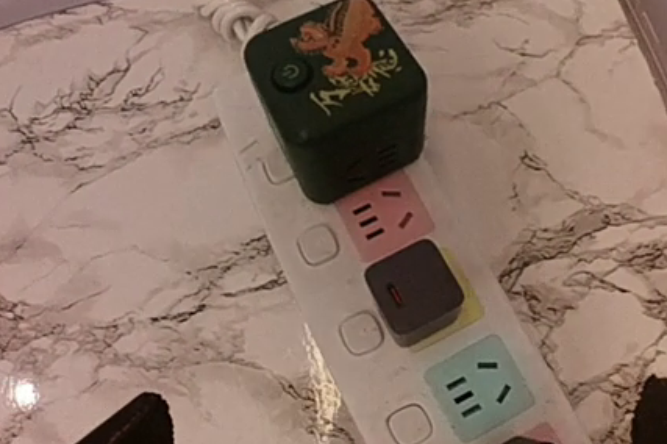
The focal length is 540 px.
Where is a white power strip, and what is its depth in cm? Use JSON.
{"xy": [427, 426], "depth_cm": 19.1}
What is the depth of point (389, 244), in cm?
22.5
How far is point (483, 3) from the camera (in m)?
0.324
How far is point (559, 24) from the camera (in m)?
0.316
